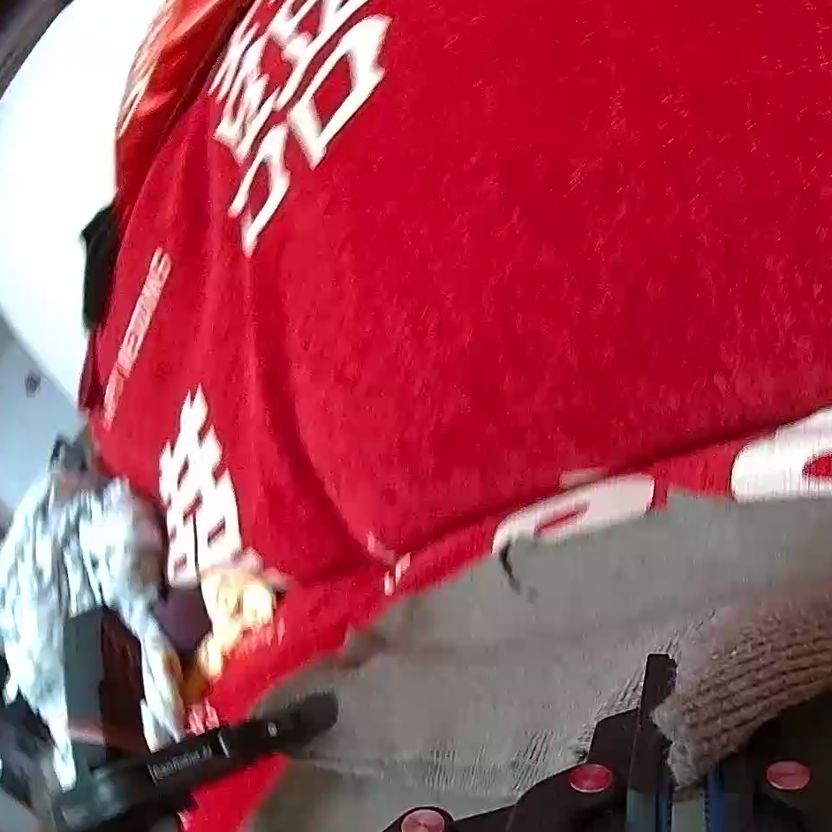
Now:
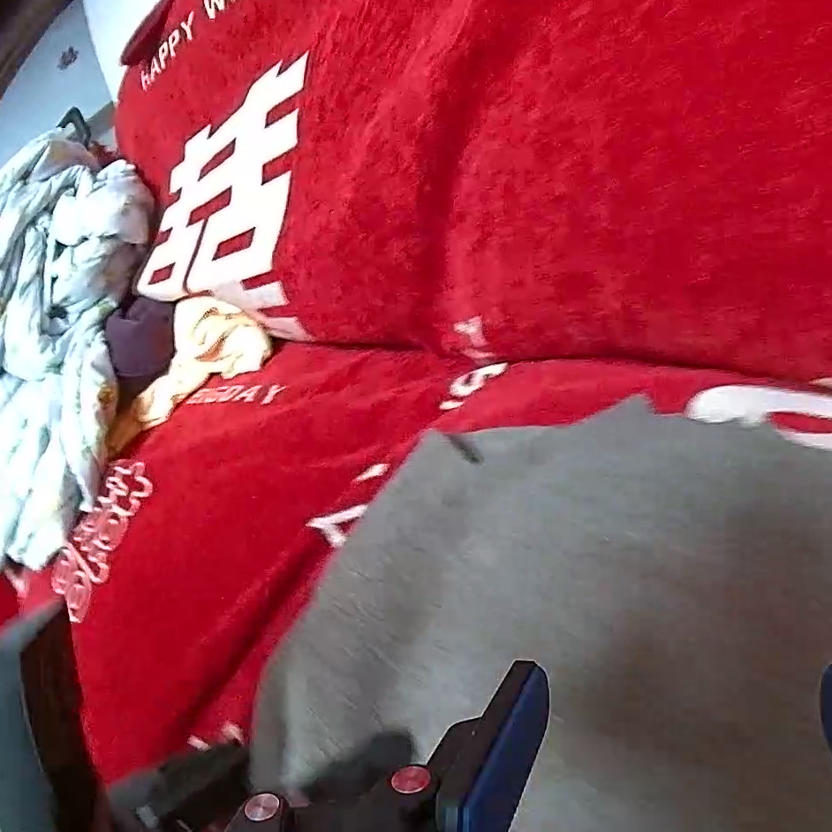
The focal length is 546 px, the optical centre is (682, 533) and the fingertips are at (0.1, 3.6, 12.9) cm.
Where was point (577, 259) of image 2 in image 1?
[383, 479]
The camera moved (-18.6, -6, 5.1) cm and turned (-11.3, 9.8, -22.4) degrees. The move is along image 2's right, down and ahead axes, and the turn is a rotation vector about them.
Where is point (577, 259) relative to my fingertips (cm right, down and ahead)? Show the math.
Same point in image 1: (383, 479)
Lens distortion: too large to triangulate
Estimated depth ≈ 25.4 cm
Right of the camera ≈ -5.5 cm
Down from the camera ≈ -14.3 cm
Offset = (right, down, depth) - fingertips = (-5.5, -14.3, 25.4) - (0.1, 3.6, 12.9) = (-5.6, -17.9, 12.5) cm
Between the fingers? no
